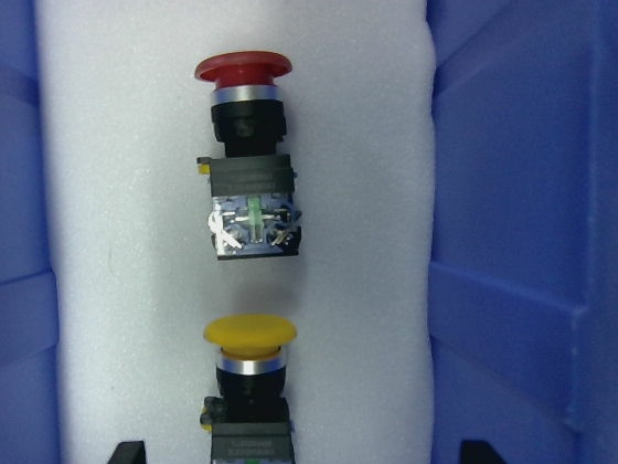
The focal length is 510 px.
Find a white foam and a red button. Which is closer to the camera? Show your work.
White foam: at (110, 221), depth ≈ 23.0 cm
Red button: at (244, 156), depth ≈ 19.8 cm
Depths: 19.8 < 23.0
Answer: red button
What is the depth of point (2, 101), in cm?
19.7
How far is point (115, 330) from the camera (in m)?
0.234
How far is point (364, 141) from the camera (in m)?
0.225
